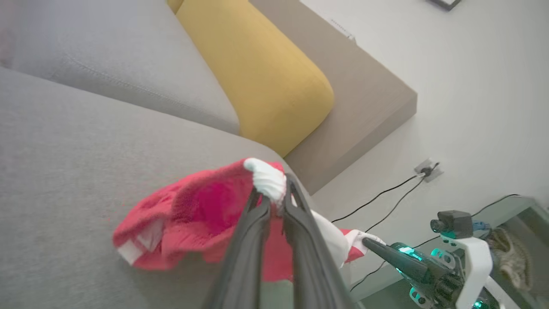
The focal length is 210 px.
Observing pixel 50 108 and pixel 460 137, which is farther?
pixel 460 137

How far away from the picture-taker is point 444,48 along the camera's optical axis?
3.374ft

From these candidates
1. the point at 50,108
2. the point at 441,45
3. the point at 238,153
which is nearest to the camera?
the point at 50,108

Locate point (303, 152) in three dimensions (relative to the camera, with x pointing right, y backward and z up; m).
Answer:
(0.137, -1.023, 0.055)

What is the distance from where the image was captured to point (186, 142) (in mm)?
437

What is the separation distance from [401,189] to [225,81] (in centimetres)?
98.1

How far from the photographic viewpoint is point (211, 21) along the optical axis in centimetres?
97.6

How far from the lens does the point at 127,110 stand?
376 millimetres

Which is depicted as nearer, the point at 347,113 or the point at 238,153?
the point at 238,153

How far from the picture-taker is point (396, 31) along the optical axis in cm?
114.2

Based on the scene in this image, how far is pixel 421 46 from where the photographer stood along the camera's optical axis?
1076 millimetres

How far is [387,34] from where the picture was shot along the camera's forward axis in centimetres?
116.3

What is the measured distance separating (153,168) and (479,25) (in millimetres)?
1522

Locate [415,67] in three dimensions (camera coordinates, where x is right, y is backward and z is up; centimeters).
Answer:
(74.5, -108.2, 51.5)

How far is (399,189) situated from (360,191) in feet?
0.611

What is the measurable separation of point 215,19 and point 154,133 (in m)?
0.858

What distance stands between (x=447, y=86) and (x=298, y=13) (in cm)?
84.5

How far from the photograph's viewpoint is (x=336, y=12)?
1319 mm

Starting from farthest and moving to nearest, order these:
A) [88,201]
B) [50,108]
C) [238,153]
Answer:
[238,153]
[50,108]
[88,201]

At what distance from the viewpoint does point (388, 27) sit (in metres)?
1.165

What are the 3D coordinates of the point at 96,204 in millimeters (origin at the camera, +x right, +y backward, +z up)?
(-193, -220, -44)

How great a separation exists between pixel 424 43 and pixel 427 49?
3.9cm

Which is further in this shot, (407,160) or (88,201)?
(407,160)
